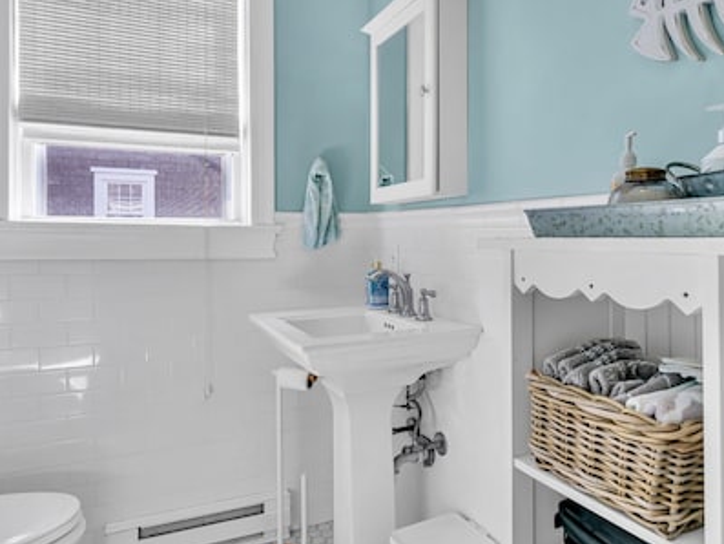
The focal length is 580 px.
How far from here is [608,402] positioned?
0.98 m

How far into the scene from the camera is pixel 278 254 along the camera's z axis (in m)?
2.33

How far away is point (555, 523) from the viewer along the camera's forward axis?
1.30 metres

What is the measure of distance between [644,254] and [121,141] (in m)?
1.91

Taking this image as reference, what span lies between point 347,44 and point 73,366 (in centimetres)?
161

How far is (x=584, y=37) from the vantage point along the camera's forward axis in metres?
1.34

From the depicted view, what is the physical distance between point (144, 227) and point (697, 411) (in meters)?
1.83

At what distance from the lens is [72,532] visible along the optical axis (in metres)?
1.74

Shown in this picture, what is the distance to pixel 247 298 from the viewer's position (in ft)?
7.55

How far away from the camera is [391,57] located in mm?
2088

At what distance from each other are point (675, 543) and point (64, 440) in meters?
1.95

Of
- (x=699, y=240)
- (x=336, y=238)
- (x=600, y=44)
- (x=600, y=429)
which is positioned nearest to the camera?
(x=699, y=240)

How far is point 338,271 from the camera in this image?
2428 mm

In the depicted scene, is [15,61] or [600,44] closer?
[600,44]

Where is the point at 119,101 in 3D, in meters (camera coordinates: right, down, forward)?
(-0.86, -0.61, 2.12)

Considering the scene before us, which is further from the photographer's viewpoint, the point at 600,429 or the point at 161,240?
the point at 161,240

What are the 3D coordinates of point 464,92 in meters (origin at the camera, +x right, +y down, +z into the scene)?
(0.33, -0.57, 1.80)

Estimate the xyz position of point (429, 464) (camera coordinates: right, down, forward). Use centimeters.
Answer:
(23, 65, 199)

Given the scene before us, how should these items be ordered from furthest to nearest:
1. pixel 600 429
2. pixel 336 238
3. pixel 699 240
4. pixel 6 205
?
pixel 336 238
pixel 6 205
pixel 600 429
pixel 699 240

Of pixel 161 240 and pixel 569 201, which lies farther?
pixel 161 240

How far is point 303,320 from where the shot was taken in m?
2.06

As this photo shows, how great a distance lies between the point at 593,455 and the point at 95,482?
180cm

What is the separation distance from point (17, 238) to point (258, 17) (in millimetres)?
1165
